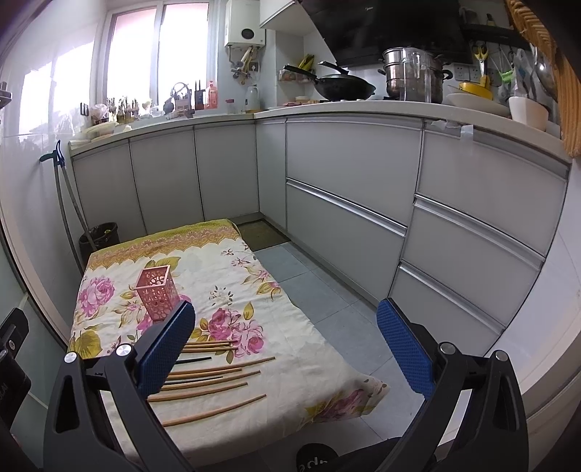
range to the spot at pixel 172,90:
139.7 centimetres
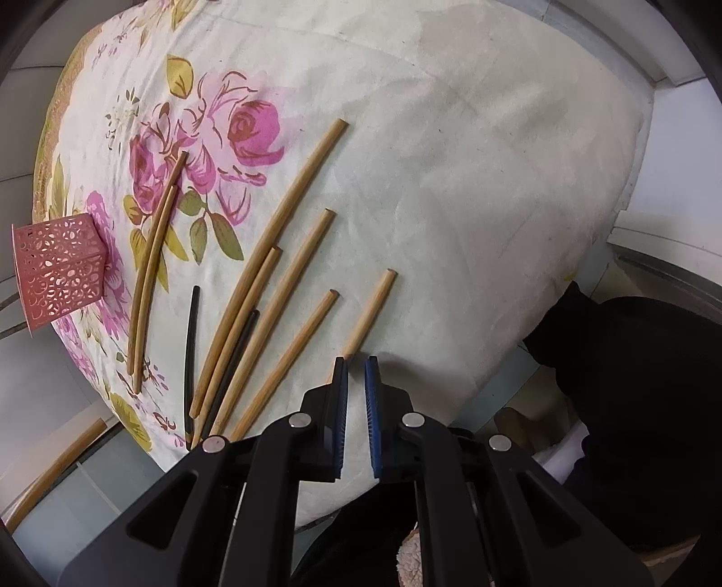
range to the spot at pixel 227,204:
12.6 centimetres
